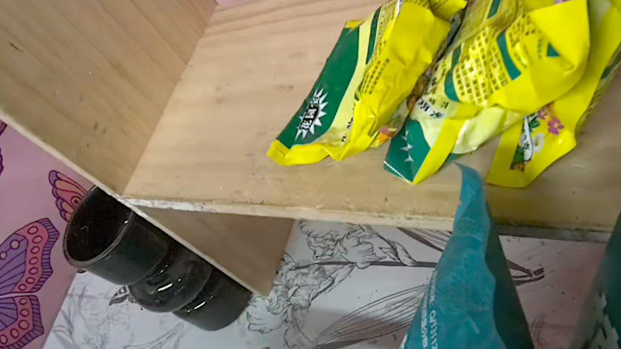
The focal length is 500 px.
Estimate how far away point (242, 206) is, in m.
0.337
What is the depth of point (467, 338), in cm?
19.7
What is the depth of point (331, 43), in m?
0.370
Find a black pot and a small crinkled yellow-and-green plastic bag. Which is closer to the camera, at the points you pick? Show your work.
Black pot: at (117, 244), depth ≈ 43.8 cm
Small crinkled yellow-and-green plastic bag: at (386, 48), depth ≈ 23.5 cm
Depths: 23.5 < 43.8
Closer to the camera: small crinkled yellow-and-green plastic bag
